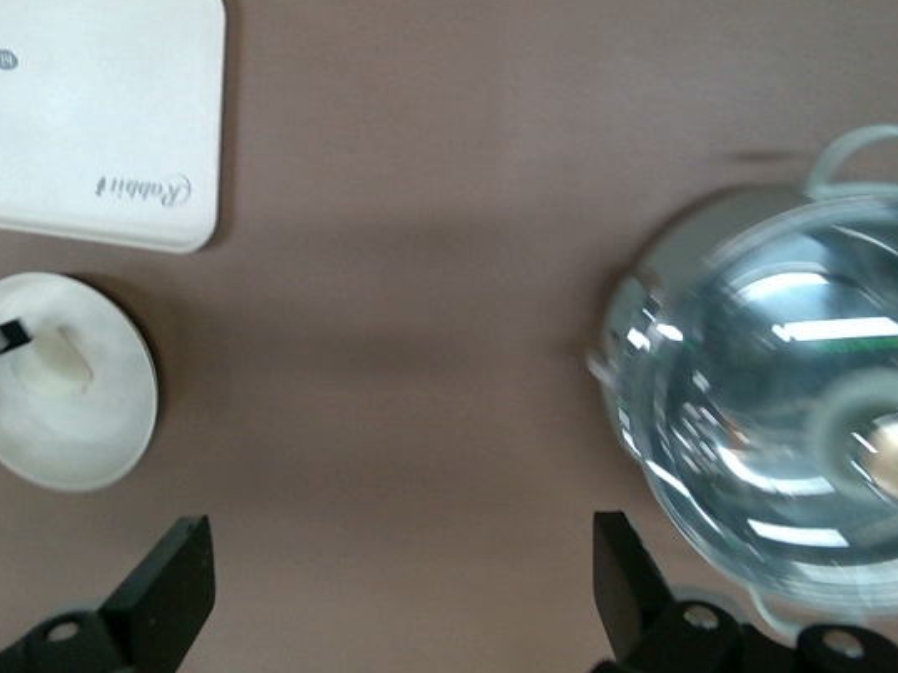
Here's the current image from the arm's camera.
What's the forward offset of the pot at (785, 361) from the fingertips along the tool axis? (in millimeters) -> 276 millimeters
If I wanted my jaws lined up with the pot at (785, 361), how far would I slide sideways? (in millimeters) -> Right by 247 millimeters
